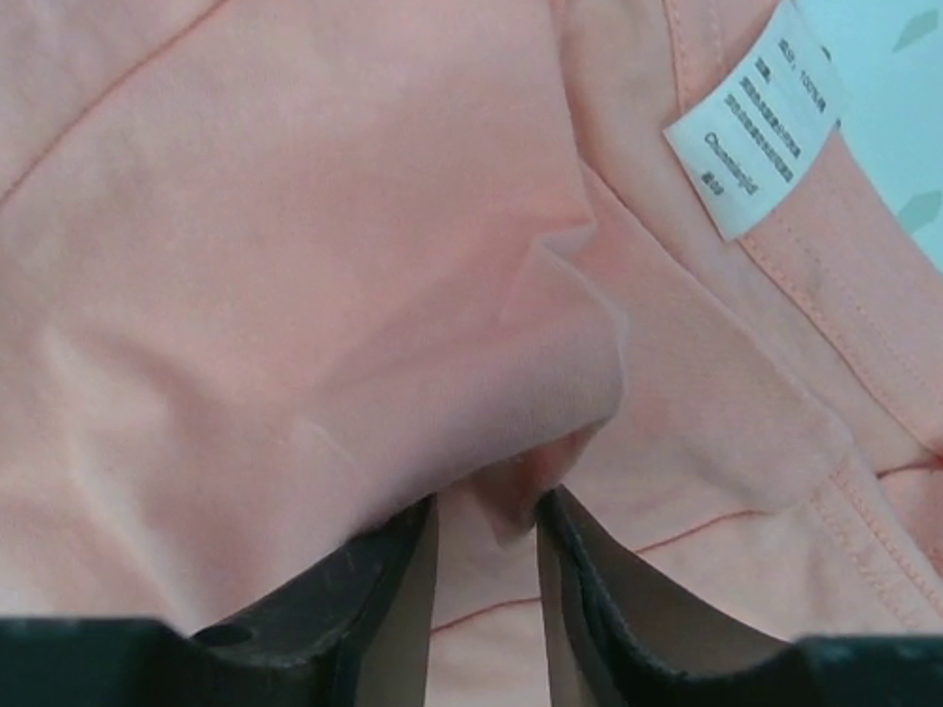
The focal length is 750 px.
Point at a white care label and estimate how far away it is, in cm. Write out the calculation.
Pixel: (747, 144)
Edge pixels: (700, 192), (825, 53)
Apparent size = sqrt((825 - 700)^2 + (192 - 53)^2) = 187 px
Physical size: about 3.5 cm
Distance from the camera = focal length * physical size / apparent size = 750 * 3.5 / 187 = 14.0 cm
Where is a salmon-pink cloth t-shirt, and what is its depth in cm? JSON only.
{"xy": [273, 246], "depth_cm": 14.0}
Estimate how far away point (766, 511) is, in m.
0.159
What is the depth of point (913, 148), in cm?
14.7
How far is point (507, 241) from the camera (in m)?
0.140
